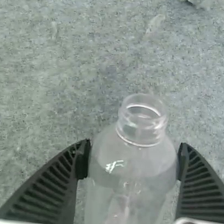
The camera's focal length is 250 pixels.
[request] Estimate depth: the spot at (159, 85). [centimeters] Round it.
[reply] That's 32 centimeters.
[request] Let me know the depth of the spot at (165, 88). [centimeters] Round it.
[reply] About 32 centimeters.
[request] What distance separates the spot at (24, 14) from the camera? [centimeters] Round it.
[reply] Roughly 32 centimeters.
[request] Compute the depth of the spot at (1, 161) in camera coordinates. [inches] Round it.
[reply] Somewhere near 10 inches.
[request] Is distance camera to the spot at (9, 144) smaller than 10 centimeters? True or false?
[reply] False
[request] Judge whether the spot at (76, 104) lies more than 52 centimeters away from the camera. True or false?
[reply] False
